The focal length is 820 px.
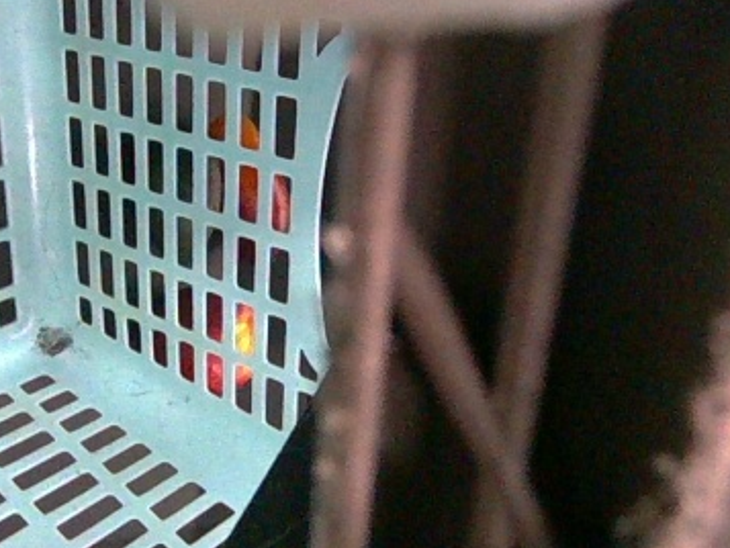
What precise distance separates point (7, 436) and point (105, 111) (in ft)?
0.443

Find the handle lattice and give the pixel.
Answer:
[506, 393]

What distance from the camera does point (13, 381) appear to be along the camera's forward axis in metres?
0.351

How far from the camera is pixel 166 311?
33.4 cm

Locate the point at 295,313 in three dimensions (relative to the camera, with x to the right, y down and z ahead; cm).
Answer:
(-2.5, 1.4, 29.6)

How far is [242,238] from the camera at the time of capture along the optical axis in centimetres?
29.9

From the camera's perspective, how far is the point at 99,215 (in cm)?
34.0

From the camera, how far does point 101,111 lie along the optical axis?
0.318 m

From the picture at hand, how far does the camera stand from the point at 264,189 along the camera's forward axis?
28.5 cm

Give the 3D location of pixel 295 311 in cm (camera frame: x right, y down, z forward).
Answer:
(-2.5, 1.3, 29.6)

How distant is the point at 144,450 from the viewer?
0.322 m

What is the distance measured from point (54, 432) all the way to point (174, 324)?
2.52 inches

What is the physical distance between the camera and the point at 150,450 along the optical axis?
12.69 inches
